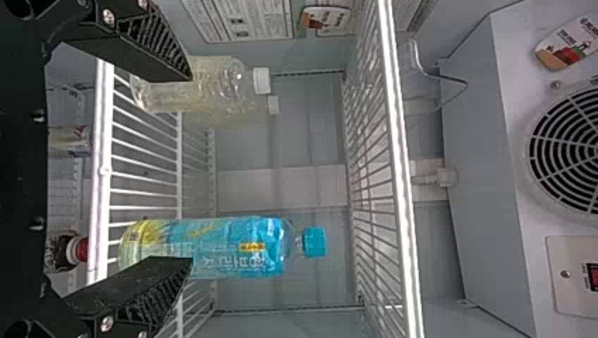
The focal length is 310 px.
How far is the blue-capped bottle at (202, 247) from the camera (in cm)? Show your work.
Actual span ≈ 20.3 cm
Endpoints: (120, 250), (326, 244)
Apparent span = √((326 − 120)² + (250 − 244)²) = 206 px
Distance from the camera = focal length × actual span / apparent span = 310 × 20.3 / 206 = 30.5 cm
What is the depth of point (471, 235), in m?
0.529
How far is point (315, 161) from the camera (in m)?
0.638
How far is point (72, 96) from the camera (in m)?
0.639
